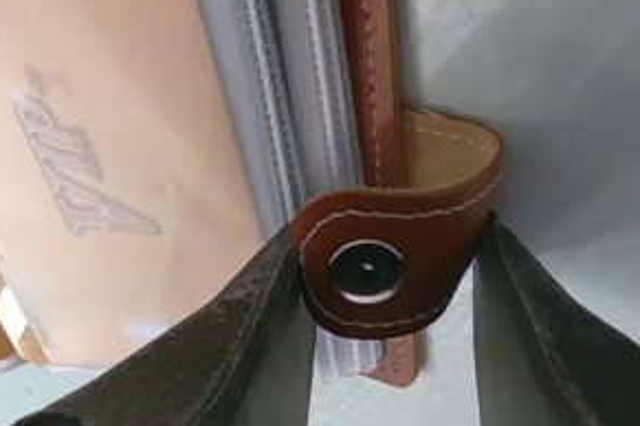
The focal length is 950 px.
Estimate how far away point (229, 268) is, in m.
0.158
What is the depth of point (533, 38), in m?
0.127
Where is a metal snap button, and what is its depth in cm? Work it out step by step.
Position in the image: (363, 264)
Edges: (330, 272), (403, 272)
Span in the image = 403 − 330 = 73 px
Physical span ≈ 1.0 cm
Depth = focal length × physical span ÷ span in the image = 950 × 1.0 ÷ 73 = 13.0 cm
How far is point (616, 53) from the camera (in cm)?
12.3
